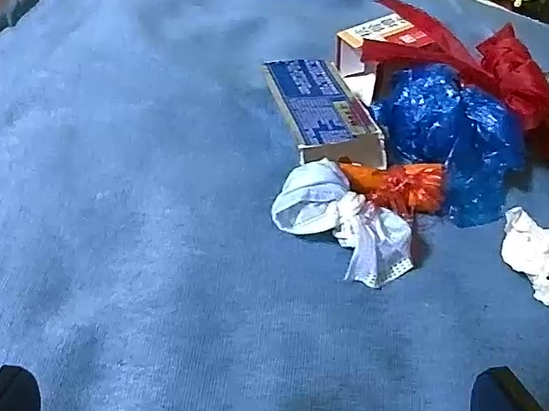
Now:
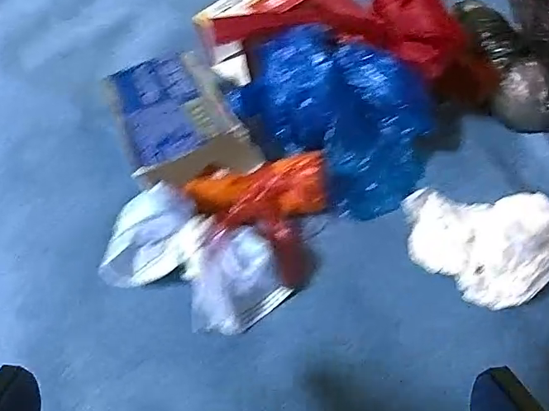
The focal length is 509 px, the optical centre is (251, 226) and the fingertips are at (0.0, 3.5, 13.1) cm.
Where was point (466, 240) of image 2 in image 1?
[543, 252]
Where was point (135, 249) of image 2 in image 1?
[302, 206]
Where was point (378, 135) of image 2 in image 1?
[482, 163]
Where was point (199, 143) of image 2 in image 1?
[350, 136]
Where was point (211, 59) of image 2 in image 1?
[339, 72]
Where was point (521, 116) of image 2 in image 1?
out of view
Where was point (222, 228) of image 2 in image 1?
[372, 204]
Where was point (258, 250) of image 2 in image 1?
[400, 226]
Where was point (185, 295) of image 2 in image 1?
[329, 252]
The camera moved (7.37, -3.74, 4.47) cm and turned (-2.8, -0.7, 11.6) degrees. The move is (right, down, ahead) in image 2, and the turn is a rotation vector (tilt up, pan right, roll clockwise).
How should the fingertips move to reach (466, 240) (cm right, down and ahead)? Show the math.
Same point in image 1: (543, 252)
Lens distortion: too large to triangulate
Estimated depth ≈ 20.6 cm
Right of the camera ≈ 9.3 cm
Down from the camera ≈ 0.6 cm
From the fingertips = (right, down, depth) - fingertips = (9.3, 0.6, 20.6) - (0.0, 3.5, 13.1) = (9.3, -2.9, 7.5) cm
Is that point where the fingertips would close? no
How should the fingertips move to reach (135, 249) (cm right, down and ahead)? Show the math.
Same point in image 1: (302, 206)
Lens distortion: small
Corrected for the turn = (302, 206) rotated by (2.8, 0.7, -11.6) degrees = (301, 171)
Parallax in x = 301 - 135 = 166 px
Pixels from centre = 301 - 251 = 50 px
Depth = (focal length × move right - pixels from centre × move ahead) / parallax = (509 × 7.37 - 50 × 4.47) / 166 = (3751.33 - 223.5) / 166 = 3527.83 / 166 = 21.3 cm
Right of the camera ≈ -5.0 cm
Down from the camera ≈ 1.0 cm
From the fingertips = (right, down, depth) - fingertips = (-5.0, 1.0, 21.3) - (0.0, 3.5, 13.1) = (-5.0, -2.5, 8.2) cm
Is that point where the fingertips would close? no
